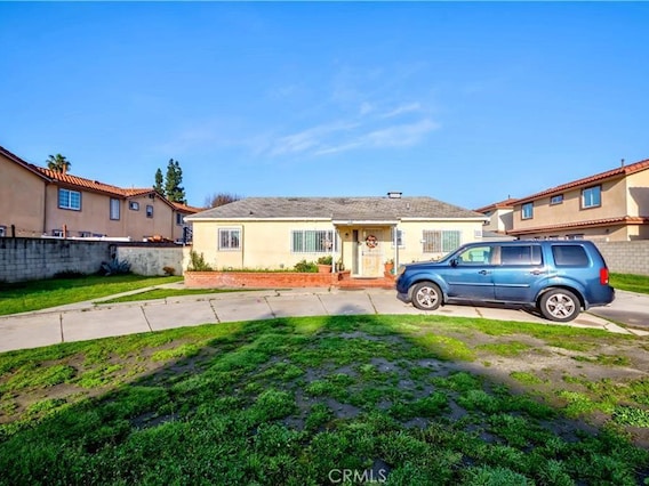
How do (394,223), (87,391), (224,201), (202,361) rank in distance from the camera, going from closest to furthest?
(87,391) → (202,361) → (394,223) → (224,201)

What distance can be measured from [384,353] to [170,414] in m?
3.14

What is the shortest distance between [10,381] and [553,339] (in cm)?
870

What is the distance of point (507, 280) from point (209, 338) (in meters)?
7.11

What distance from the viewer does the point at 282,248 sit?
16505 mm

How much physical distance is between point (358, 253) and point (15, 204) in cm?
2167

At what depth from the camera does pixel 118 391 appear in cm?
396

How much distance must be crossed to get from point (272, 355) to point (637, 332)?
24.5ft

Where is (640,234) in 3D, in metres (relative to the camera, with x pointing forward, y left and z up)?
(17.55, -18.48, 0.50)

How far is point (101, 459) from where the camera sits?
2621 millimetres

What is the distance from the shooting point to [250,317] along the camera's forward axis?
8180mm

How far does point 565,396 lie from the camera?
350cm

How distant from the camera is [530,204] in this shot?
26733 mm

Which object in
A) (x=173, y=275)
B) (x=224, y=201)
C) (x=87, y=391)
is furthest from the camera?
(x=224, y=201)

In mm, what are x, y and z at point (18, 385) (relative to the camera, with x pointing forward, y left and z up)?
(4308, 3992, -1865)

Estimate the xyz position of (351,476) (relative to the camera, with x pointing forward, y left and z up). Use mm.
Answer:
(2329, -204, -1736)

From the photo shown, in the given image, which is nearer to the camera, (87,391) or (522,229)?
(87,391)

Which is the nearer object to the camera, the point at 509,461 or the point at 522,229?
the point at 509,461

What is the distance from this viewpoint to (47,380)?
14.5ft

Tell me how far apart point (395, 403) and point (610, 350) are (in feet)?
14.6

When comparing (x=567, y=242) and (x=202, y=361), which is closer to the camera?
(x=202, y=361)

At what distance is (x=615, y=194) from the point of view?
18.7 m

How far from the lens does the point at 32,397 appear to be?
3.95 m
